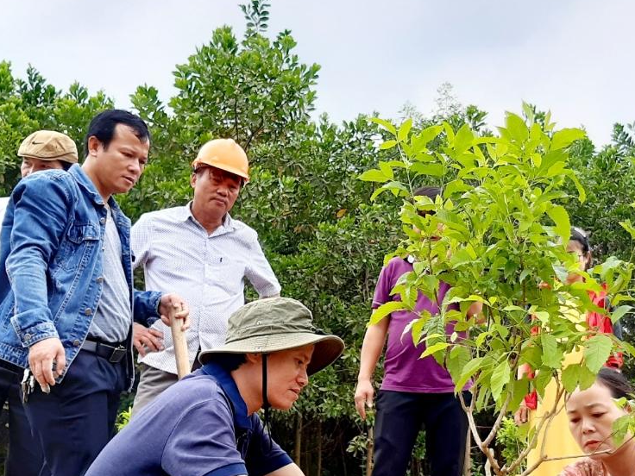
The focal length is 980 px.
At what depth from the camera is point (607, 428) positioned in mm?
3044

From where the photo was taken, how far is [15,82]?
67.3 feet

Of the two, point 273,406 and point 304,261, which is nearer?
point 273,406

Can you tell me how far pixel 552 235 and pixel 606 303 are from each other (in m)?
0.34

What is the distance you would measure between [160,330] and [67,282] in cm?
65

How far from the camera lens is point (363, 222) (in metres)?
15.2

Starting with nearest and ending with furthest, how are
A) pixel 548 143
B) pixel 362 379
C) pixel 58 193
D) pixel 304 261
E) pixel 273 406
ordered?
pixel 548 143 → pixel 273 406 → pixel 58 193 → pixel 362 379 → pixel 304 261

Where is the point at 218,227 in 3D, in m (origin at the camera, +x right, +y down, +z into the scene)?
(-0.48, -0.05, 4.89)

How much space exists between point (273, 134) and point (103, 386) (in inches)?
483

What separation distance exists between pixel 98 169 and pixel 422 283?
1.88 m

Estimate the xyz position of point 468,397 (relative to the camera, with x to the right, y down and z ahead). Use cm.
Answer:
(93, 99, 595)

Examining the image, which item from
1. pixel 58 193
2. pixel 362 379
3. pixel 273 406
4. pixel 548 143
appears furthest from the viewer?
pixel 362 379

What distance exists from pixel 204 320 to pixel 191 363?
0.30 meters

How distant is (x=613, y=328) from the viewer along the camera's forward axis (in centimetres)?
425

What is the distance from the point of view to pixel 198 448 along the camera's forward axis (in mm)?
2627

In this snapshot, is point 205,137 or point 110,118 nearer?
point 110,118

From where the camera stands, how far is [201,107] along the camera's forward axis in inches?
626

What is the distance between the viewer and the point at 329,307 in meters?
15.3

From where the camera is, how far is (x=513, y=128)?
263 centimetres

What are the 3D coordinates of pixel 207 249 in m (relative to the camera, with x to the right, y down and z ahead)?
(-0.53, 0.06, 4.81)

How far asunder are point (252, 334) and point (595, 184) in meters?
17.4

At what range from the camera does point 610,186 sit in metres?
19.5

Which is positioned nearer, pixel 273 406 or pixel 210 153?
pixel 273 406
